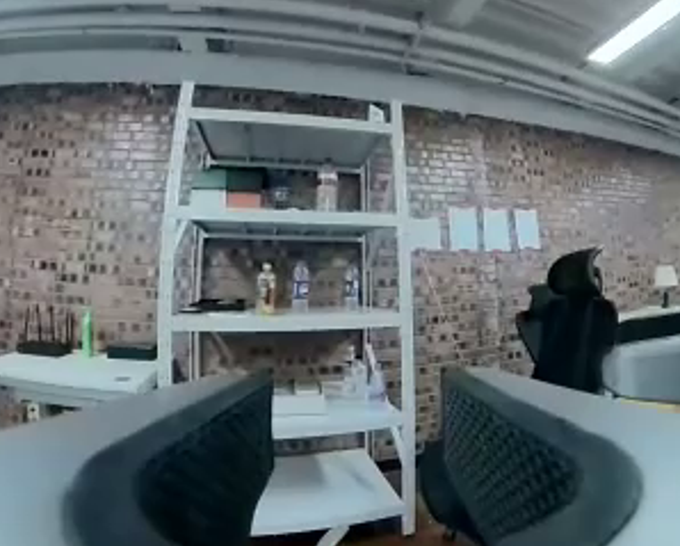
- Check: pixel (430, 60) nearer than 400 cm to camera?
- Yep.
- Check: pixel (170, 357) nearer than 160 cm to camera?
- Yep.
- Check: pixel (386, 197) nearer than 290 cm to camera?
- Yep.
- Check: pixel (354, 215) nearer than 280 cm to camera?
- Yep.
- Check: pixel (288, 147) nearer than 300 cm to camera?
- Yep.
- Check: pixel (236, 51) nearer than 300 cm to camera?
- Yep.
